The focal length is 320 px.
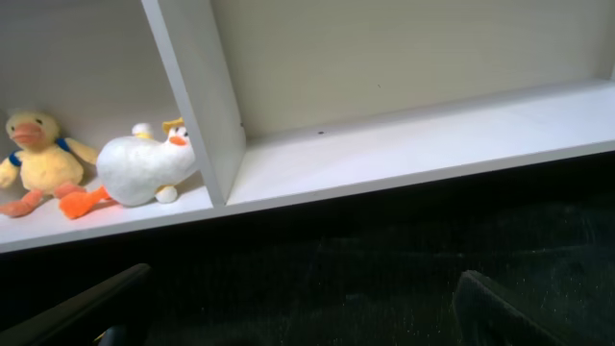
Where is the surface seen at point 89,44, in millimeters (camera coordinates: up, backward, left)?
(161, -383, 265)

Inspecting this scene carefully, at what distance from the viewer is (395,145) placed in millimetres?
378

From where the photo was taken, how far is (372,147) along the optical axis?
15.10 inches

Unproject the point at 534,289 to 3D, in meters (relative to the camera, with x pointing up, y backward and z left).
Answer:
(-0.100, -0.273, -0.200)

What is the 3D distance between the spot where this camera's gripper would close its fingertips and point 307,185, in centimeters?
22.7

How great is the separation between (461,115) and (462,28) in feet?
0.388

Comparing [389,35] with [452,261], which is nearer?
[452,261]

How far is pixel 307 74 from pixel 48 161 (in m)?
0.349

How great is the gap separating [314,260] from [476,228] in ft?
0.605

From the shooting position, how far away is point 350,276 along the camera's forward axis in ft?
1.060

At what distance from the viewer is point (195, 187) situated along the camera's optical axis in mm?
352

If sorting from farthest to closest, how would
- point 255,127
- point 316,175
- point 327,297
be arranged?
point 255,127 > point 316,175 > point 327,297

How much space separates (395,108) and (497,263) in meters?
0.258

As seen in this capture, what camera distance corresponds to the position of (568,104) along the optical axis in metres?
0.406

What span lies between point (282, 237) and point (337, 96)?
217 millimetres

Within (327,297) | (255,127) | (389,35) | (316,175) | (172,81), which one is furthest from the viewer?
(255,127)

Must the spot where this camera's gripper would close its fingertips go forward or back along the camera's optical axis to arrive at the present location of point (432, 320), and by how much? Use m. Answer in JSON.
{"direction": "forward", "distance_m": 0.165}

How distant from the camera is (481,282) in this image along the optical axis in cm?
8.6

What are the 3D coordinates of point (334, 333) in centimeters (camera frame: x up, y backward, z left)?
(-13.6, -27.1, -2.5)

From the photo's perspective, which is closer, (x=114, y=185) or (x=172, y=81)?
(x=172, y=81)

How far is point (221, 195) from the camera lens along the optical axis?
12.37 inches

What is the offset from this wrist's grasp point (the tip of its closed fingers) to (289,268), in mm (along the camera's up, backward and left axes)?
(-72, -249, 18)

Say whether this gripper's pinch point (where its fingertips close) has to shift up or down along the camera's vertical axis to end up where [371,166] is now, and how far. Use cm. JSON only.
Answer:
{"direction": "up", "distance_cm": 4.1}

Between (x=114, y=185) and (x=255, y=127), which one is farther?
(x=255, y=127)

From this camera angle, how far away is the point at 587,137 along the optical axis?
0.319m

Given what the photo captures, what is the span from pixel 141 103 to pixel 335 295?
34.6cm

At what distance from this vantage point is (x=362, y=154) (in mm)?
371
